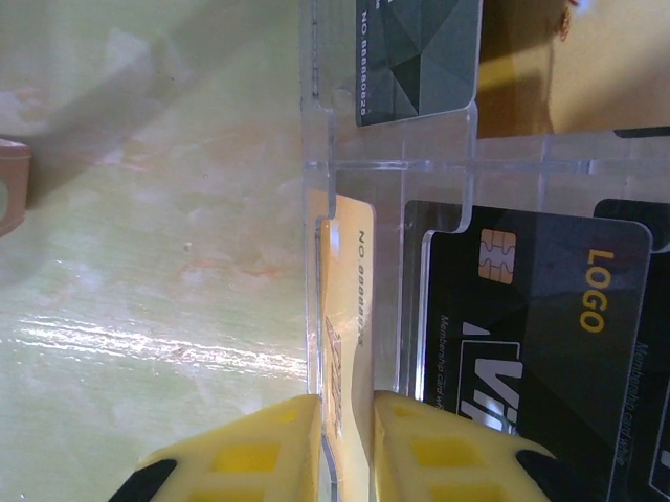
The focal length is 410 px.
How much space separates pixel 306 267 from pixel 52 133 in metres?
0.084

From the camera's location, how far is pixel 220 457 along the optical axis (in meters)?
0.068

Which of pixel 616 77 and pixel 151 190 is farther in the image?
pixel 151 190

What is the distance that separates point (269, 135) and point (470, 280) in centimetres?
7.3

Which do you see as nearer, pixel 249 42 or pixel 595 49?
pixel 595 49

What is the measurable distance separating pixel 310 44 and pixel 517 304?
92 millimetres

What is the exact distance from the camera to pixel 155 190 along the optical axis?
0.124m

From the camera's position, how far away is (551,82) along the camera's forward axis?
77mm

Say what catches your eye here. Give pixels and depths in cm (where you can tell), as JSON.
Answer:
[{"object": "clear rack", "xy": [387, 167]}, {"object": "tan card", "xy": [348, 282], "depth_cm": 8.3}, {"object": "dark card", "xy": [419, 52], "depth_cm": 8.7}, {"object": "black card", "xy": [534, 345], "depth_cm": 7.9}]

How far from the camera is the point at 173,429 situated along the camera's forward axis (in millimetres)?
142

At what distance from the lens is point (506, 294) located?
0.082m

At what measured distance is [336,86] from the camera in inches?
4.80

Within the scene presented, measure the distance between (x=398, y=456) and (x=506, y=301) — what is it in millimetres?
38

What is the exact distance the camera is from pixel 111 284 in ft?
0.421

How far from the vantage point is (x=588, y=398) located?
0.072 meters

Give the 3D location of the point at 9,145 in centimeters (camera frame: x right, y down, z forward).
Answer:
(-9.1, -2.9, 11.1)

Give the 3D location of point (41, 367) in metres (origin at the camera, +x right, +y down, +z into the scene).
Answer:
(-0.097, 0.038, 0.132)
